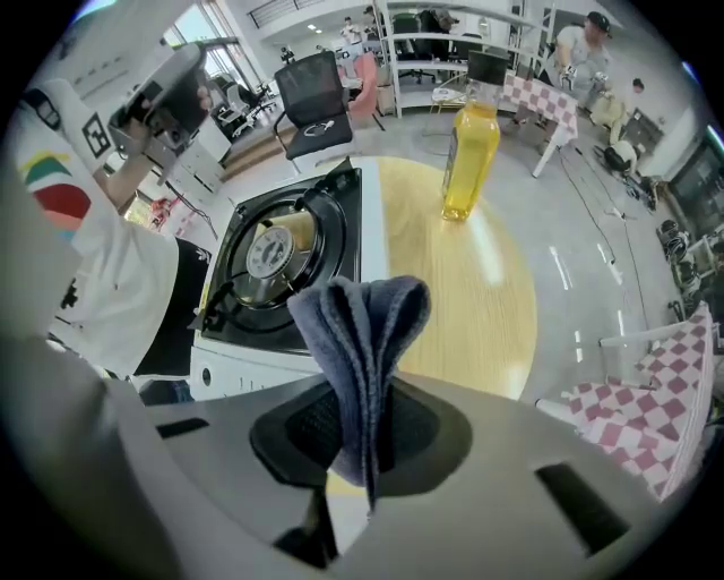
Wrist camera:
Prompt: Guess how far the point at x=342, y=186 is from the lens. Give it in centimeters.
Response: 15.1

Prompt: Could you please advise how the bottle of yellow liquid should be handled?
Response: Keep it upright and grip it firmly.

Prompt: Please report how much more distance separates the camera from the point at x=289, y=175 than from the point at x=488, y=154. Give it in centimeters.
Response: 145.8

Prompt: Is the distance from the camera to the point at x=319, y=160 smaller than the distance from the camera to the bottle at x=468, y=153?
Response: no

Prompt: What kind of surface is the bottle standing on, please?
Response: A light wooden tabletop with a rounded edge.

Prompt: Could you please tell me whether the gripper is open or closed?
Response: The gripper is closed on a folded cloth.

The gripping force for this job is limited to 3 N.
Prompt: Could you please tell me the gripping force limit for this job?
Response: The gripping force limit is 3 N.

